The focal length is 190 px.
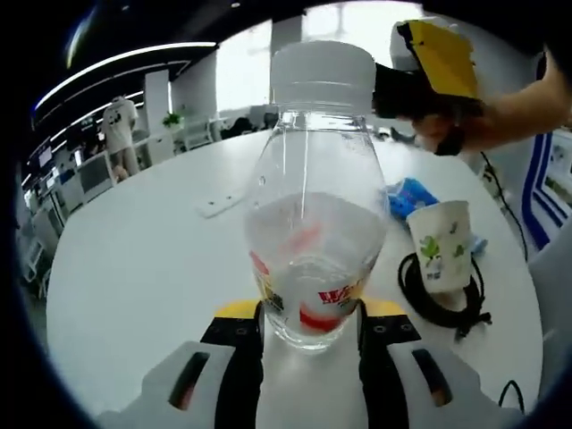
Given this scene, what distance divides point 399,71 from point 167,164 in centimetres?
74.6

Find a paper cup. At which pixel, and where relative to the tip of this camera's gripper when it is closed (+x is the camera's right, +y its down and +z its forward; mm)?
(441,241), offset (128, -31, 16)

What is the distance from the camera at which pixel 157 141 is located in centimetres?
195.1

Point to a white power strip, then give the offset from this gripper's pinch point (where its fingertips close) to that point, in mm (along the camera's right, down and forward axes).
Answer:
(219,206), offset (-145, -75, 184)

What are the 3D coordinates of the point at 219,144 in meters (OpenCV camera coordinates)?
(-0.384, -0.344, 0.752)

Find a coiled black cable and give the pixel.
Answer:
(447, 304)

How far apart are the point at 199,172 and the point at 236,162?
11.2cm

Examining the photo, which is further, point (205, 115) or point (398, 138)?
point (205, 115)

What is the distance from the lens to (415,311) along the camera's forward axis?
15.0 cm

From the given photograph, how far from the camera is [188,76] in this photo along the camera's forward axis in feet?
10.486

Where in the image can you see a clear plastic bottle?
[314, 223]

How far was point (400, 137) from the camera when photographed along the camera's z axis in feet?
3.219

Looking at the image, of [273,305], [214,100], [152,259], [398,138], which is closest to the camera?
[273,305]

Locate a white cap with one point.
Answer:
(320,71)

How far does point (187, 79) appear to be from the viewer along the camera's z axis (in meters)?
3.257

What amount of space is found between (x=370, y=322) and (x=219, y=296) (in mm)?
149

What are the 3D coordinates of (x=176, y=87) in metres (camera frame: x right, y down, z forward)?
(-3.643, -3.796, 3.461)

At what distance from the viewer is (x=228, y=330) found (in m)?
0.073

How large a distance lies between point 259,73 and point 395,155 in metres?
3.199

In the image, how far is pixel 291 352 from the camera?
125mm

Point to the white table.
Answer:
[143, 268]

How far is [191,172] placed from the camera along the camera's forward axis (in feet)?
1.492

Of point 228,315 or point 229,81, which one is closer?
point 228,315
